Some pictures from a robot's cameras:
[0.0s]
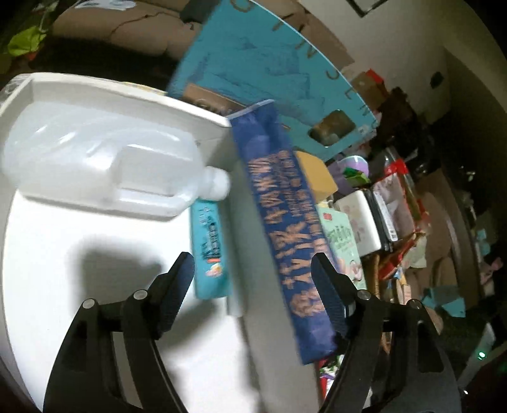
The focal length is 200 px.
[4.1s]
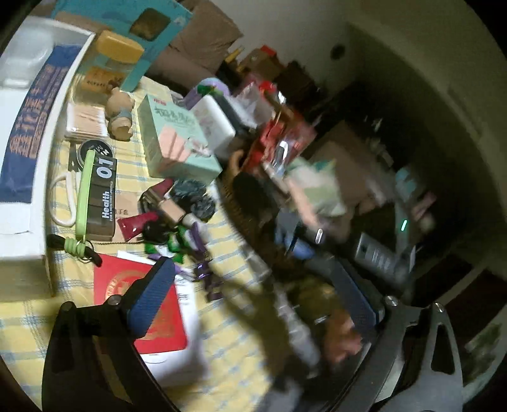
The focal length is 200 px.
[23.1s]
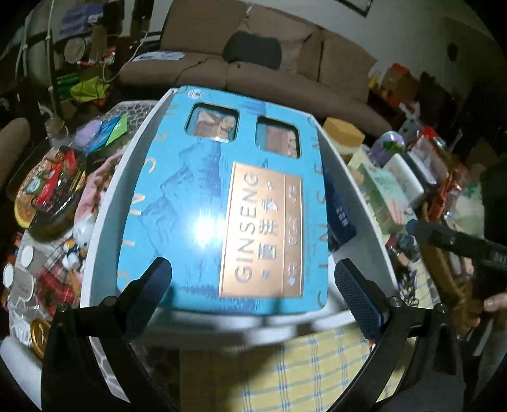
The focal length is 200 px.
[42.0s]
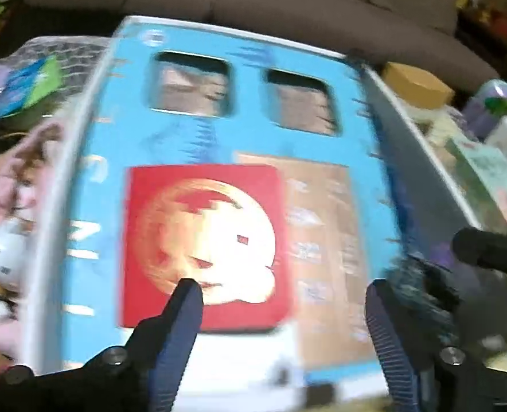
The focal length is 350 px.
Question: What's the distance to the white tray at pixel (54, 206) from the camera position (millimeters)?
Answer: Around 165 mm.

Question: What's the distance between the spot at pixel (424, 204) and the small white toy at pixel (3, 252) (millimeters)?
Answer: Around 345 mm.

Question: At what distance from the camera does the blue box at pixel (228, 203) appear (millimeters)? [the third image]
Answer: Around 202 mm.

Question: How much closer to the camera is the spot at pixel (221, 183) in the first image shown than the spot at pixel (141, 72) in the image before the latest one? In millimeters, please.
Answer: 500 mm.

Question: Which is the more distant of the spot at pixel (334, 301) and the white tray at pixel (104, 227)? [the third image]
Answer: The spot at pixel (334, 301).

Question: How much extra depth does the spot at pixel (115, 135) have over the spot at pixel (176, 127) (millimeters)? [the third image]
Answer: Around 33 mm.

